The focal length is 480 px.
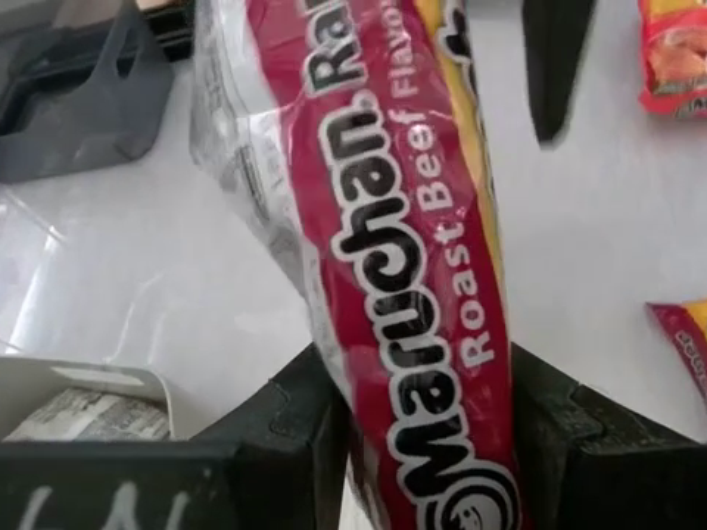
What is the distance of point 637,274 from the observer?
259mm

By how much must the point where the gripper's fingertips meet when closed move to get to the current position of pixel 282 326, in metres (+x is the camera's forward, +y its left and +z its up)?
(0.201, 0.059, -0.020)

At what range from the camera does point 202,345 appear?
12.65 inches

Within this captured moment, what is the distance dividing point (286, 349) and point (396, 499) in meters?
0.239

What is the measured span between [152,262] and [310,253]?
33.3cm

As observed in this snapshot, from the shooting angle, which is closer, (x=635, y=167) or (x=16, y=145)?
(x=635, y=167)

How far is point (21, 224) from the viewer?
0.434 meters

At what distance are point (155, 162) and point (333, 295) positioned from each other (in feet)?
1.321

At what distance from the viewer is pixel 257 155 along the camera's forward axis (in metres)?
0.074

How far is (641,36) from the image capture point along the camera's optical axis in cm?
30.9

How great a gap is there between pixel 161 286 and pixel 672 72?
14.39 inches

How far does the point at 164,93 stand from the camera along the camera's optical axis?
448 mm

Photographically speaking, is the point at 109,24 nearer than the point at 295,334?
No

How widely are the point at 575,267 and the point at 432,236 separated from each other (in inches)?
9.36

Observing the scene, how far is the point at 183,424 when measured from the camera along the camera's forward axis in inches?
8.67

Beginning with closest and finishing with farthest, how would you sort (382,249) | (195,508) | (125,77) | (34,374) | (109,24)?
(195,508), (382,249), (34,374), (125,77), (109,24)

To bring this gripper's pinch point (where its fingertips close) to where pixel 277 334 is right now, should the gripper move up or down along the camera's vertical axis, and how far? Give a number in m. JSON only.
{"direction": "down", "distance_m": 0.025}

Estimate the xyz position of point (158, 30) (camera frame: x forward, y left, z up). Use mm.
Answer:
(489, 198, 239)

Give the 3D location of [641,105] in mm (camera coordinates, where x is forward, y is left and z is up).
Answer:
(306, -189, 105)

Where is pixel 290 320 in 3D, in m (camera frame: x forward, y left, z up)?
(0.311, 0.040, -0.036)

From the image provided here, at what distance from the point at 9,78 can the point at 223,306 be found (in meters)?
0.384

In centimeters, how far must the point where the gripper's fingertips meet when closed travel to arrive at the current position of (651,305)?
19.6

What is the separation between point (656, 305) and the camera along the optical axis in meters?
0.242

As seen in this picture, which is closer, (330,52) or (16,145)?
(330,52)

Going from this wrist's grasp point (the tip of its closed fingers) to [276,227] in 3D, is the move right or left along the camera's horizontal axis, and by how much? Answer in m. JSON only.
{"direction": "left", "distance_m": 0.025}

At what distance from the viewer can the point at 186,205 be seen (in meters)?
0.386

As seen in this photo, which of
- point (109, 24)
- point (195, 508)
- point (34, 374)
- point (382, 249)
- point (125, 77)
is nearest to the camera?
point (195, 508)
